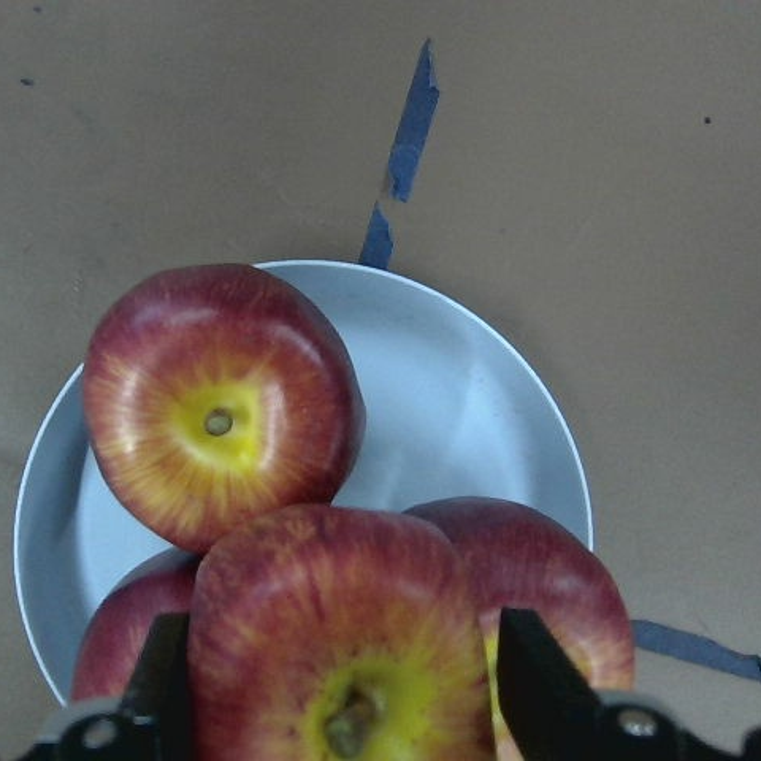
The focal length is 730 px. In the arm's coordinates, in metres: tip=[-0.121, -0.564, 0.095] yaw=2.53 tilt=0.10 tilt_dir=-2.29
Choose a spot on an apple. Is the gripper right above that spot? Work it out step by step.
Apple: pixel (225, 405)
Going straight down, the gripper lands at: (346, 651)
Error right in the image: about -0.027 m
Error up in the image: about 0.053 m
Image right, in the arm's axes = (cos(yaw), sin(yaw)) = (cos(2.53), sin(2.53)) = (-0.819, 0.574)
Image up, in the arm's axes = (-sin(yaw), cos(yaw)) = (-0.574, -0.819)
Move = error right * image right + error up * image up = -0.027 * (-0.819, 0.574) + 0.053 * (-0.574, -0.819) = (-0.008, -0.059) m
Target = tip + move = (-0.121, -0.564) + (-0.008, -0.059) = (-0.129, -0.623) m
Distance to move = sqrt((-0.008)^2 + (-0.059)^2) = 0.060 m
Lined up (within 0.02 m)? 0.060 >= 0.02, so no
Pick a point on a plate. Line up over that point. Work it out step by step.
Plate: pixel (465, 420)
Going straight down, the gripper lands at: (346, 651)
Error right in the image: about 0.046 m
Error up in the image: about 0.046 m
Image right, in the arm's axes = (cos(yaw), sin(yaw)) = (cos(2.53), sin(2.53)) = (-0.819, 0.574)
Image up, in the arm's axes = (-sin(yaw), cos(yaw)) = (-0.574, -0.819)
Move = error right * image right + error up * image up = 0.046 * (-0.819, 0.574) + 0.046 * (-0.574, -0.819) = (-0.064, -0.011) m
Target = tip + move = (-0.121, -0.564) + (-0.064, -0.011) = (-0.185, -0.575) m
Distance to move = sqrt((-0.064)^2 + (-0.011)^2) = 0.065 m
Lined up already (within 0.02 m)? 0.065 >= 0.02, so no
